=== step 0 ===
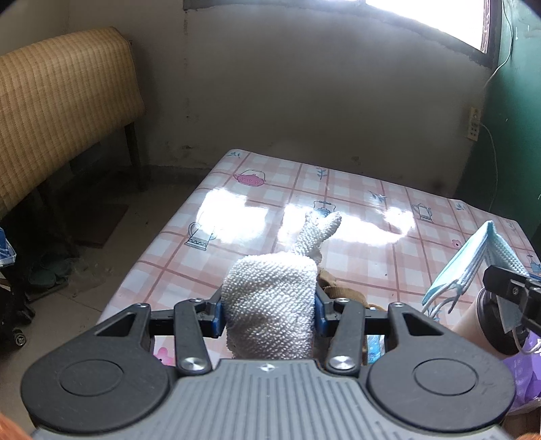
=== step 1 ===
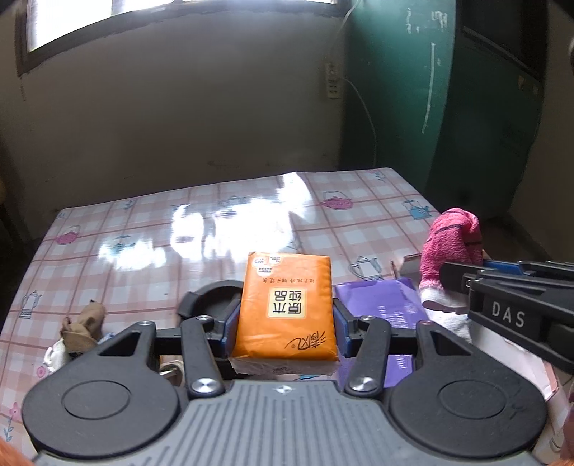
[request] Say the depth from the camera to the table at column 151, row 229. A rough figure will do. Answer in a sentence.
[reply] Relative to the camera, the table at column 151, row 229 sits at a depth of 45 cm.
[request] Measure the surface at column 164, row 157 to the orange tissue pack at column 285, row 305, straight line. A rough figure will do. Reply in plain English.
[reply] Straight-line distance, the surface at column 164, row 157 to the orange tissue pack at column 285, row 305: 107 cm.
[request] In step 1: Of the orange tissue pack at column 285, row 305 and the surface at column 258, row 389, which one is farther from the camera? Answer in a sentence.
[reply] Of the pair the surface at column 258, row 389 and the orange tissue pack at column 285, row 305, the one farther out is the orange tissue pack at column 285, row 305.
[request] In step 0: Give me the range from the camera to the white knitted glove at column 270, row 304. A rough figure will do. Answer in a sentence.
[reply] The estimated depth of the white knitted glove at column 270, row 304 from the camera is 10 cm.
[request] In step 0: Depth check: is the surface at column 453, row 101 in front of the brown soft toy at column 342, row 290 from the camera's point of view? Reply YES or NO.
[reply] NO
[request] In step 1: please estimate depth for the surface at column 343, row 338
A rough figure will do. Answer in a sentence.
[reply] The surface at column 343, row 338 lies at roughly 11 cm from the camera.
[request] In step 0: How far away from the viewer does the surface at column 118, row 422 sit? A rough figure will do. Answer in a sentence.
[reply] The depth of the surface at column 118, row 422 is 3 cm.
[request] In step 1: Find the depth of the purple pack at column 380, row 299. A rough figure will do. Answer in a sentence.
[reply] The image puts the purple pack at column 380, row 299 at a depth of 26 cm.
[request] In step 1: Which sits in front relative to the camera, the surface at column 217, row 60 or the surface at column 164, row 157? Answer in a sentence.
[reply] Weighing the surface at column 217, row 60 against the surface at column 164, row 157 for camera distance, the nearer is the surface at column 217, row 60.
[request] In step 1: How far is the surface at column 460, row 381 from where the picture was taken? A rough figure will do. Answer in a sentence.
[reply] The camera is separated from the surface at column 460, row 381 by 5 cm.
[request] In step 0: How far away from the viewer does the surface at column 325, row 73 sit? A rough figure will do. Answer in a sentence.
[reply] Relative to the camera, the surface at column 325, row 73 sits at a depth of 85 cm.
